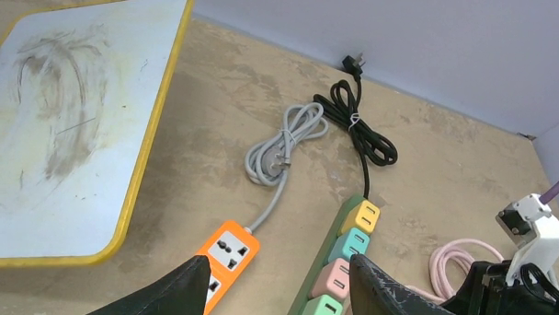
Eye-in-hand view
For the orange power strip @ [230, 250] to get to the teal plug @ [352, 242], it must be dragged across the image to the right.
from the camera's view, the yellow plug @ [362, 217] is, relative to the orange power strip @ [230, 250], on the right.
